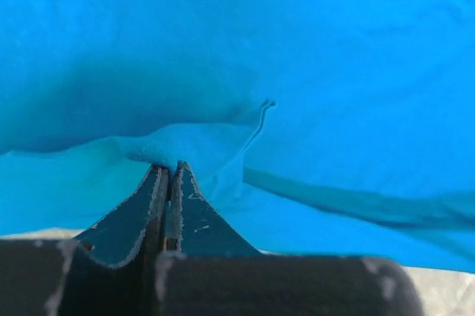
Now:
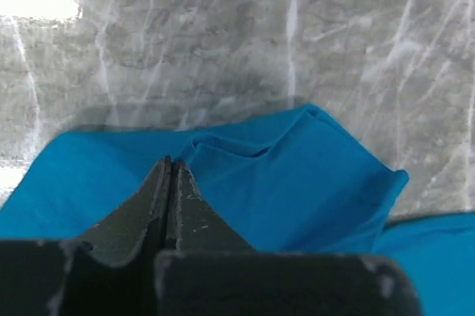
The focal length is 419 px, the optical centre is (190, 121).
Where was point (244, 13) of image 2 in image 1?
out of view
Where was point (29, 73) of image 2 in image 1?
out of view
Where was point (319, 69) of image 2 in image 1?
out of view
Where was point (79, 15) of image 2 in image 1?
out of view
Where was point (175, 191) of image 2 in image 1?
on the gripper
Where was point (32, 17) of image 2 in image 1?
out of view
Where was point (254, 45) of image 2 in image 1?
out of view
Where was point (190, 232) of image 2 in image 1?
on the gripper
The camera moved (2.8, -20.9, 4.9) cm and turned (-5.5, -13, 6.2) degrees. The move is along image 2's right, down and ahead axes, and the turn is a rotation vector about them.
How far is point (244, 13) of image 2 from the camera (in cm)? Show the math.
Same point in image 1: out of view, so can't triangulate
Depth ≈ 19.6 cm
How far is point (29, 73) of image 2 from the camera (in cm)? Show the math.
Same point in image 1: out of view, so can't triangulate
Depth ≈ 18.5 cm
